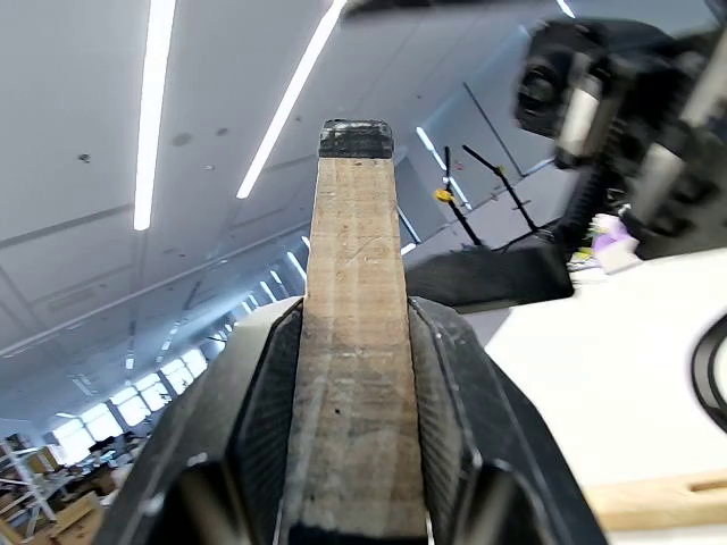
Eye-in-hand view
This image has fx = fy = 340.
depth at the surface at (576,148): 15 cm
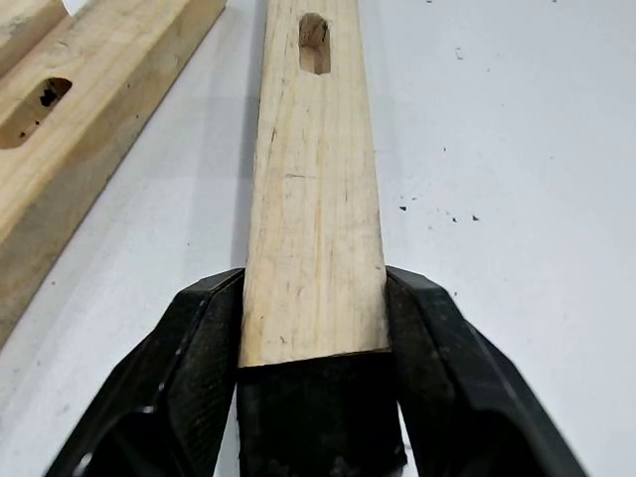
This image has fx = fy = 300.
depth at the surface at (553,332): 11 cm
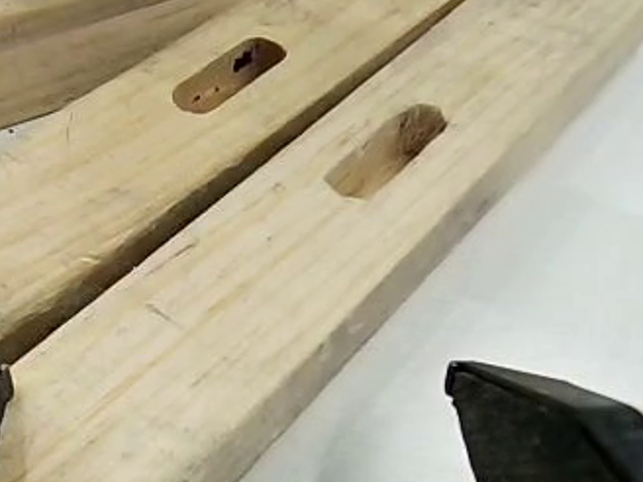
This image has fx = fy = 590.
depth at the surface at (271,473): 11 cm
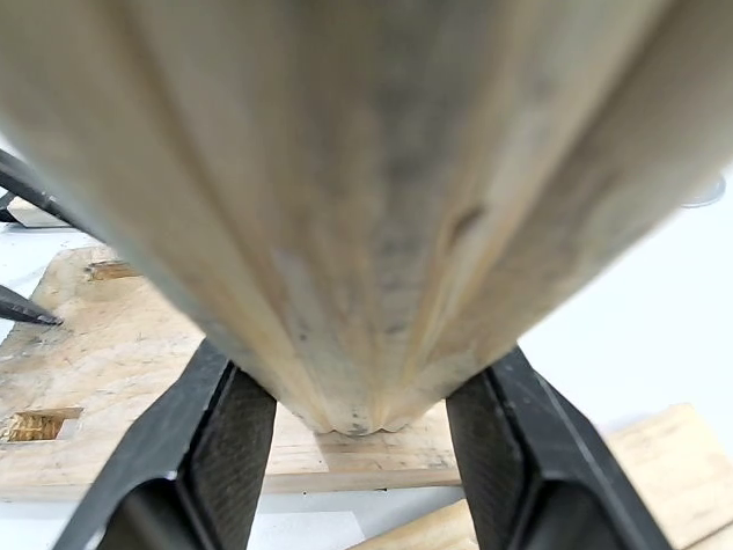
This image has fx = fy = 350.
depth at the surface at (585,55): 3 cm
